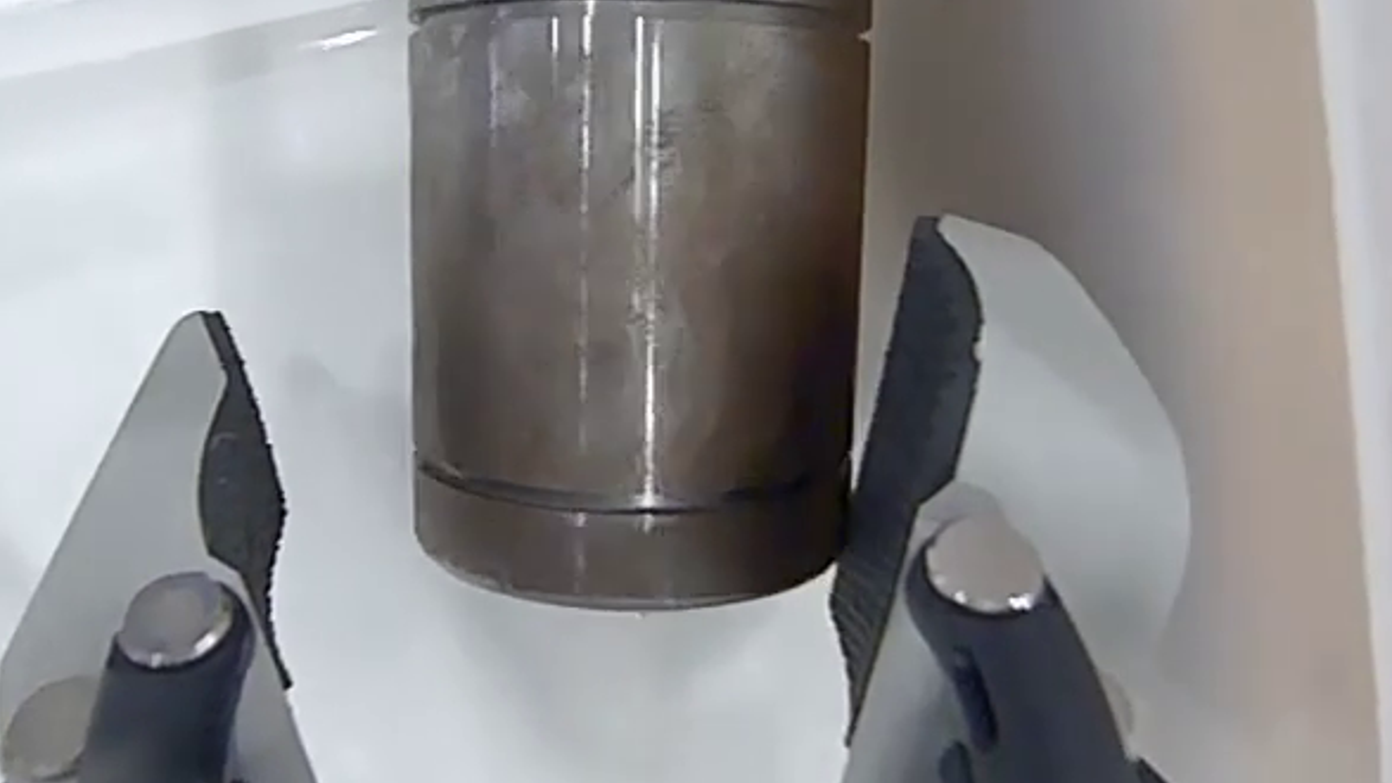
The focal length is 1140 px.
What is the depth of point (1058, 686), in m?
0.08
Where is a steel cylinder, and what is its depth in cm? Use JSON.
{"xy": [634, 74], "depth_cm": 10.6}
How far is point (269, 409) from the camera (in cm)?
15.6
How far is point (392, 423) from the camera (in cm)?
15.9
